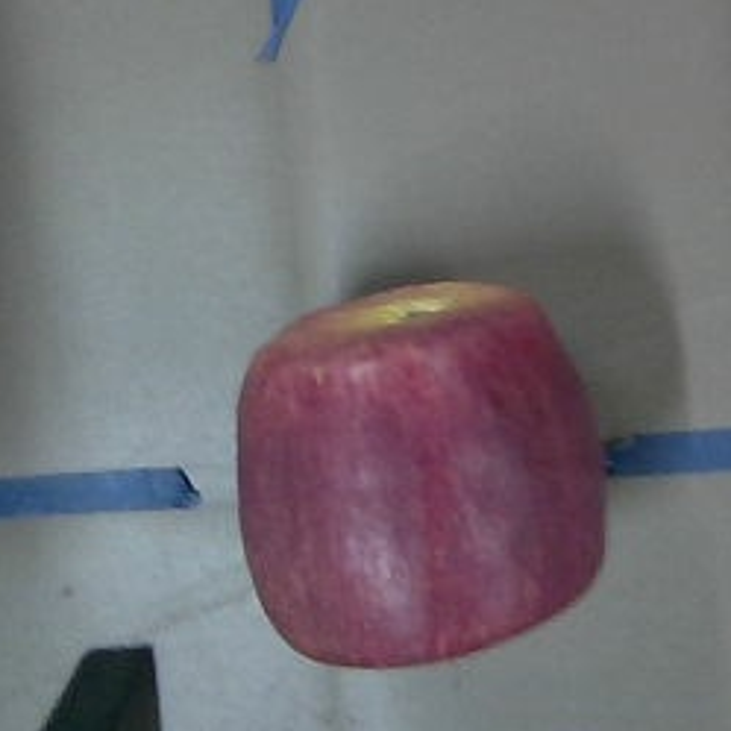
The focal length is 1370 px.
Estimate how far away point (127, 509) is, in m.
0.330
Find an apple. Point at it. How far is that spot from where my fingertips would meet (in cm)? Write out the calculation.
Where the fingertips would meet: pixel (564, 670), depth: about 16.0 cm
Apple: pixel (424, 477), depth: about 25.9 cm
Ahead = object depth - fingertip depth = 25.9 - 16.0 = 9.9 cm
Right of the fingertips: about -1.9 cm
Down from the fingertips: about -0.1 cm
Distance = sqrt(ahead^2 + right^2 + down^2) = sqrt(9.9^2 + (-1.9)^2 + (-0.1)^2) = 10.1 cm
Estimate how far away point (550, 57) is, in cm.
31.4
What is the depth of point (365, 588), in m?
0.259
